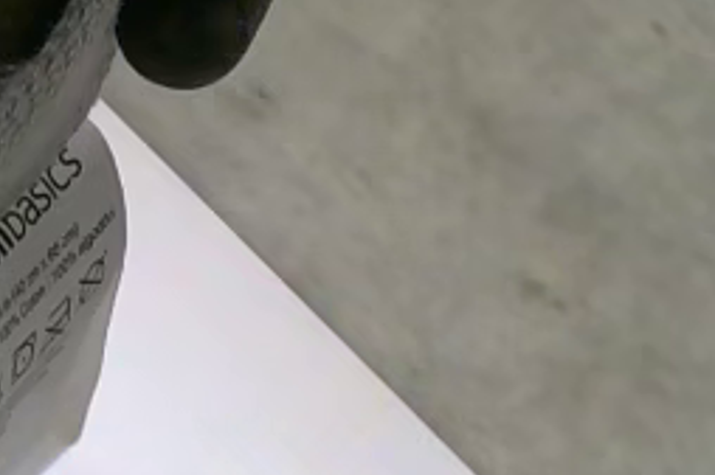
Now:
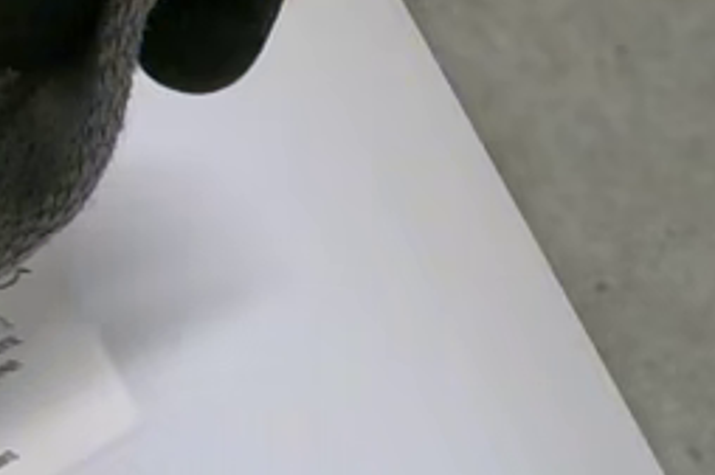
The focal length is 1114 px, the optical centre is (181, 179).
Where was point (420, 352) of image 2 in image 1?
[250, 465]
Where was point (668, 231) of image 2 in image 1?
[447, 309]
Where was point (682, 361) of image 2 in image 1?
[493, 411]
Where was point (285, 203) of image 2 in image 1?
[106, 378]
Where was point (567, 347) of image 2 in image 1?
[394, 427]
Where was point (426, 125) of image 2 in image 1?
[225, 279]
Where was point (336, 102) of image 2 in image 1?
[137, 285]
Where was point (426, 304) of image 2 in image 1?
[249, 426]
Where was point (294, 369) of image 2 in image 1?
out of view
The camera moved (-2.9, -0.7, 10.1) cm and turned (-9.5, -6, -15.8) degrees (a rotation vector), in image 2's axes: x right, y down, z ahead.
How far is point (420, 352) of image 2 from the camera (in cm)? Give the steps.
Same point in image 1: (250, 465)
Lens distortion: small
Corrected for the turn = (250, 465) rotated by (9.5, 6, 15.8) degrees = (309, 302)
Parallax in x = 309 − 420 = -111 px
Pixels from centre = 309 − 181 = 128 px
Depth = (focal length × move right − pixels from centre × move ahead) / parallax = (1114 × (-2.9) − 128 × 10.1) / (-111) = (-3230.6 − 1292.8) / (-111) = -4523.4 / (-111) = 40.8 cm
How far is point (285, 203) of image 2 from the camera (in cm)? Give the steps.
Same point in image 1: (106, 378)
Lens distortion: small
Corrected for the turn = (106, 378) rotated by (9.5, 6, 15.8) degrees = (196, 182)
Parallax in x = 196 − 285 = -89 px
Pixels from centre = 196 − 181 = 15 px
Depth = (focal length × move right − pixels from centre × move ahead) / parallax = (1114 × (-2.9) − 15 × 10.1) / (-89) = (-3230.6 − 151.5) / (-89) = -3382.1 / (-89) = 38.0 cm
